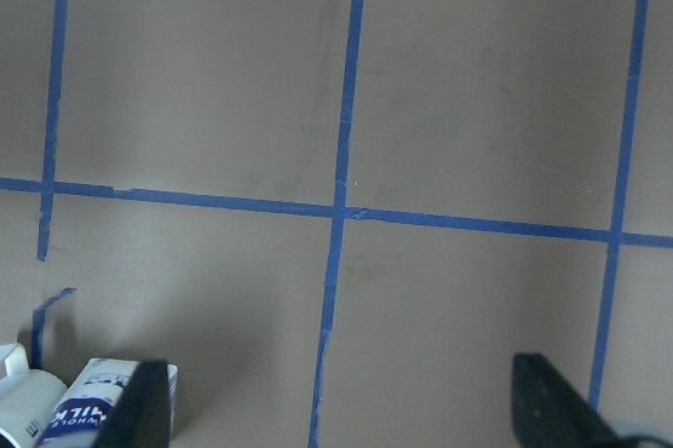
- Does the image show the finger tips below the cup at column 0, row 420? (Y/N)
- N
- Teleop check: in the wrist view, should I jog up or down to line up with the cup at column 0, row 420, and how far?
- down 14.8 centimeters
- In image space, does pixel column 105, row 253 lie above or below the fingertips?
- above
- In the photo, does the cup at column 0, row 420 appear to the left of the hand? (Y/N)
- Y
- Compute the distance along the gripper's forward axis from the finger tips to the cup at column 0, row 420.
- 22.0 centimeters
